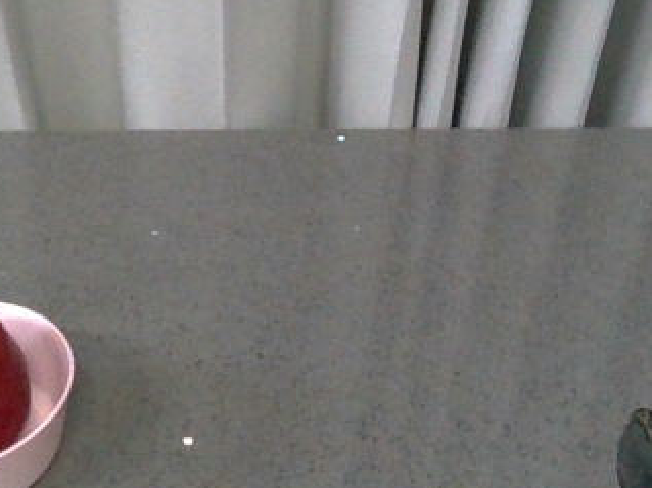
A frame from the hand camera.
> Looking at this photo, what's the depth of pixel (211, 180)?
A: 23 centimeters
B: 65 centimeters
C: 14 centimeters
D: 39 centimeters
B
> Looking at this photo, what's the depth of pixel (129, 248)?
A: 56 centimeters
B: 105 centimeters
A
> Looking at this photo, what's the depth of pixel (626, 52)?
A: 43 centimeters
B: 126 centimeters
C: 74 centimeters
C
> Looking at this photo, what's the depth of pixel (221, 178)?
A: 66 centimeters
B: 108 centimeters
A
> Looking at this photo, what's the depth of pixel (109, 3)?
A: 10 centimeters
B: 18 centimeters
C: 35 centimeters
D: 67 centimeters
D
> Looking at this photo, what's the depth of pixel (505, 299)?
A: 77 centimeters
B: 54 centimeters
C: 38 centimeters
B
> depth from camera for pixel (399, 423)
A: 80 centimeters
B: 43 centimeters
B
